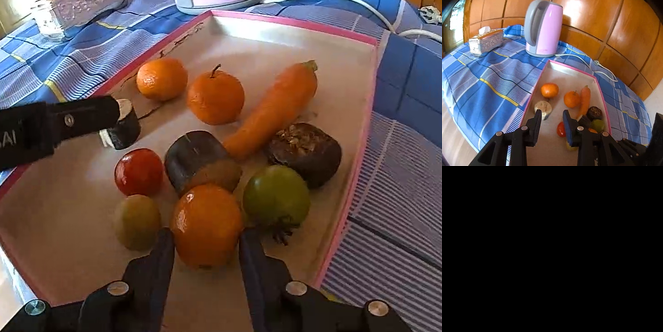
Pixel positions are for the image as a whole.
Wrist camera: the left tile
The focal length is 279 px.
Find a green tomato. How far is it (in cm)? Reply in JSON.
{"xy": [276, 196], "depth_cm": 12.3}
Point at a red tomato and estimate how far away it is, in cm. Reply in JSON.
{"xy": [138, 172], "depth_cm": 15.1}
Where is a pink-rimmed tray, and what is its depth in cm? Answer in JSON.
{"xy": [357, 162], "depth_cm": 12.4}
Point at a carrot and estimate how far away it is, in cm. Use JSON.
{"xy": [275, 110], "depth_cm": 16.9}
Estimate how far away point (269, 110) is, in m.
0.169
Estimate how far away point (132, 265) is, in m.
0.089
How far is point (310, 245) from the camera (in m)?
0.128
